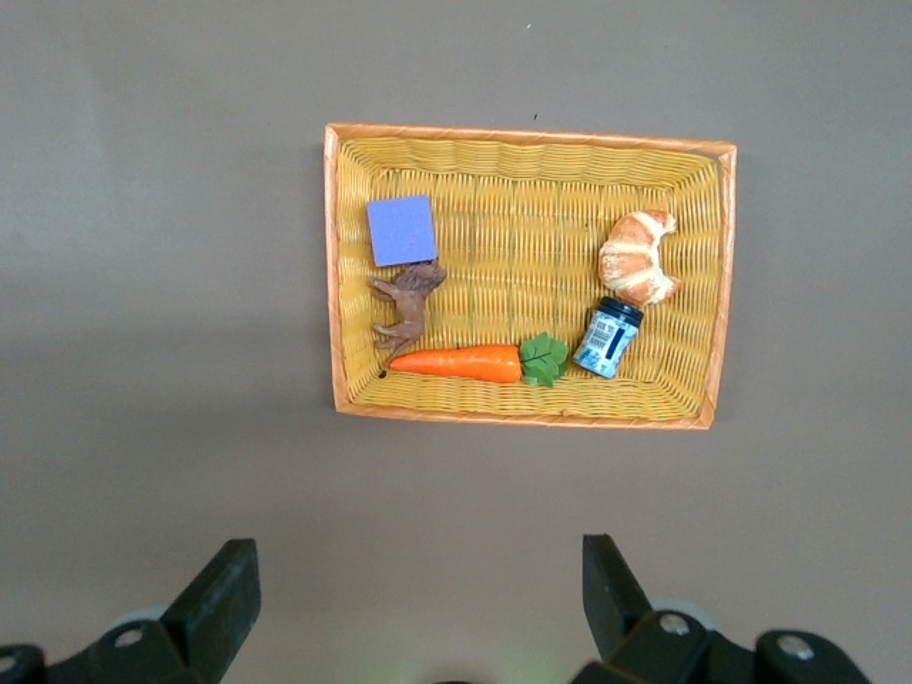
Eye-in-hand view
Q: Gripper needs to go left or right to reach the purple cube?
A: Left
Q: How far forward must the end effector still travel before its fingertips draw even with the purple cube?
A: 382 millimetres
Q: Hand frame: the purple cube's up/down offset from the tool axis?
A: Up 134 millimetres
